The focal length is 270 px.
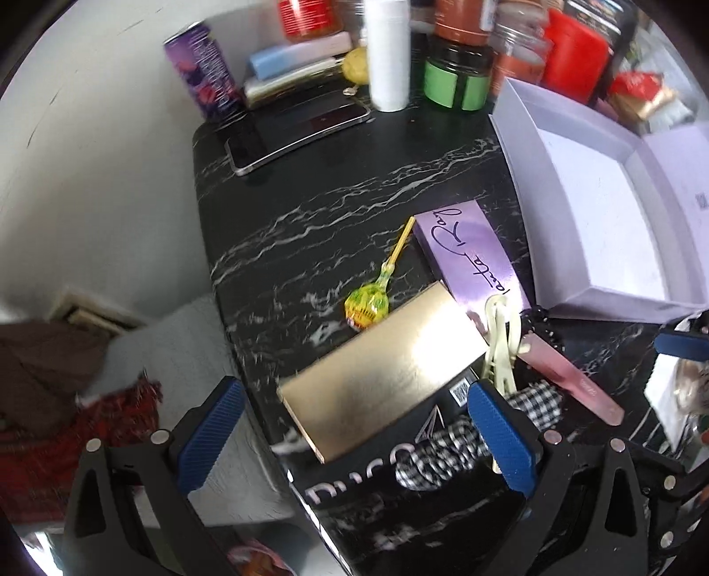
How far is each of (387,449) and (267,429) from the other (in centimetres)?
8.0

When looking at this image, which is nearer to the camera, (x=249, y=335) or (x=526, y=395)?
(x=526, y=395)

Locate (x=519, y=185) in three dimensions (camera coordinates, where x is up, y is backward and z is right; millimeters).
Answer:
(94, -179, 136)

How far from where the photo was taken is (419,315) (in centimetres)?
13.0

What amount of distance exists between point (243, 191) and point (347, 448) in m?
0.215

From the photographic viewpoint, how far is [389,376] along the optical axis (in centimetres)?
12.3

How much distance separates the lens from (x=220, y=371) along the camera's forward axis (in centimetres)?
46.1

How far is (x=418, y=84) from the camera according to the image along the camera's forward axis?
9.58 inches

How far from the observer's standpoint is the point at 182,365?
0.465m

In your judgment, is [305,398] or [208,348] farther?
[208,348]

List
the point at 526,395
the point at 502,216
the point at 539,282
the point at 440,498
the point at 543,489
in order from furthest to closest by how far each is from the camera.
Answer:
the point at 502,216
the point at 539,282
the point at 440,498
the point at 526,395
the point at 543,489

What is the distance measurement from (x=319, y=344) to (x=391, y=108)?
23.7 cm

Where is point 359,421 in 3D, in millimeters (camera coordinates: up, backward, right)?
(-57, -118, 3)

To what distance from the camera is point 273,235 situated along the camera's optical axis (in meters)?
0.195

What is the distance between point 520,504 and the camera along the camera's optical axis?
119 millimetres

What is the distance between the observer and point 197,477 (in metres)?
0.063

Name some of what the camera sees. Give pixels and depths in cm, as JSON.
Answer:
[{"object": "wrapped lollipop", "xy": [367, 304], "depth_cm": 14.9}, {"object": "gold box", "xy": [380, 367], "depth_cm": 12.5}]

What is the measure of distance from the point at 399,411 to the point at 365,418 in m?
0.016
